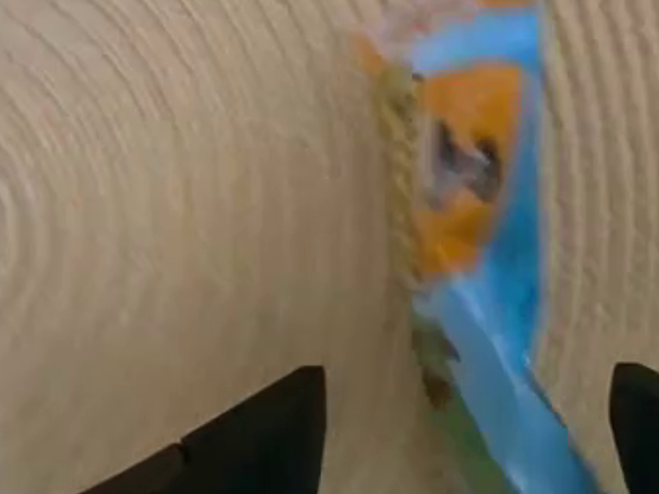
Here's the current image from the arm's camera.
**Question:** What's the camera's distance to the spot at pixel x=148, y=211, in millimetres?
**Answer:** Approx. 120mm

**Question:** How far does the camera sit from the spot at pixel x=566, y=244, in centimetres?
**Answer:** Approx. 11.6cm

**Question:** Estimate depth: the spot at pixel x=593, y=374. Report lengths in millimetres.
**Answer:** Approx. 116mm

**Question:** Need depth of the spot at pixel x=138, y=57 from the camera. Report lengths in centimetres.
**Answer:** Approx. 11.9cm

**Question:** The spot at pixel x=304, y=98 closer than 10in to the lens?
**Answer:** Yes

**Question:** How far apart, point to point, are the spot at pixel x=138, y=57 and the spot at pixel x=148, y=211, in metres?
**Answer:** Approx. 0.027m

